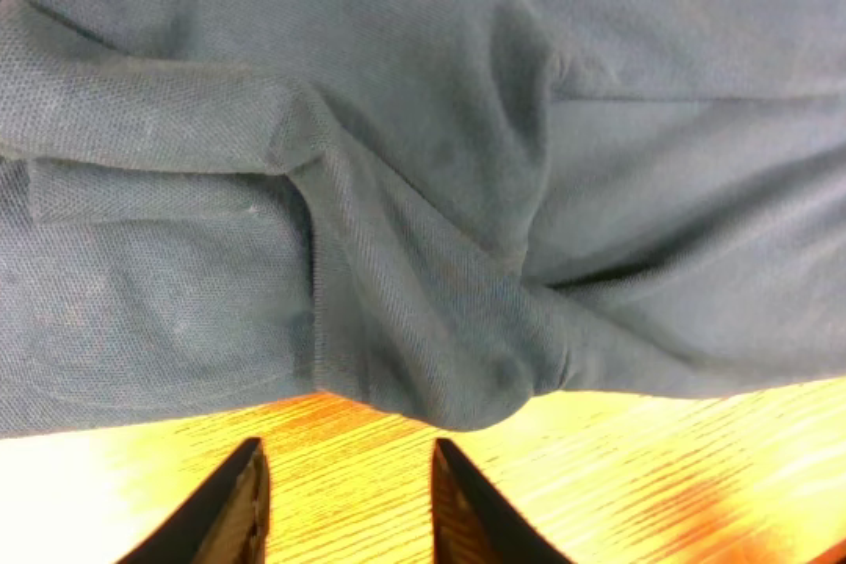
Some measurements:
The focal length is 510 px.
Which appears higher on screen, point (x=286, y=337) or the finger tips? Point (x=286, y=337)
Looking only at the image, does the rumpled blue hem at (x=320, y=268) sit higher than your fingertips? Yes
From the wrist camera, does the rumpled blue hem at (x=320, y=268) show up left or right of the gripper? Left
